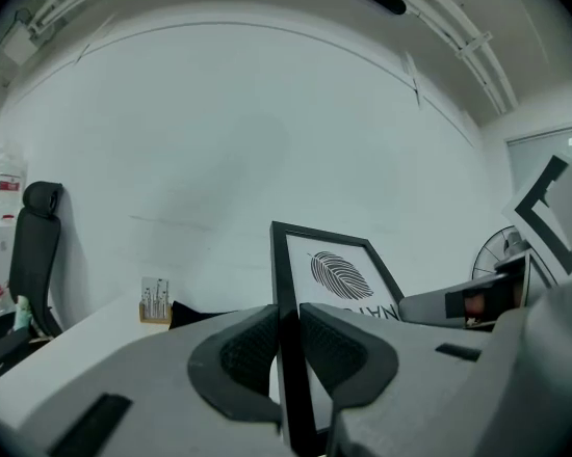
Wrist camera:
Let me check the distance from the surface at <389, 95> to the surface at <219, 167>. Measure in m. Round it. around 0.94m
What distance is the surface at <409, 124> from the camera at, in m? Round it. around 0.63m
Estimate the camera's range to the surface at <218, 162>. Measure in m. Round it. around 0.49m
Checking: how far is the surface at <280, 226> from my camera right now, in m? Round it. around 0.17m
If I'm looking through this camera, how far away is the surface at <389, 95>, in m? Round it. around 0.60m
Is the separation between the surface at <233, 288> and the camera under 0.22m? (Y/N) N
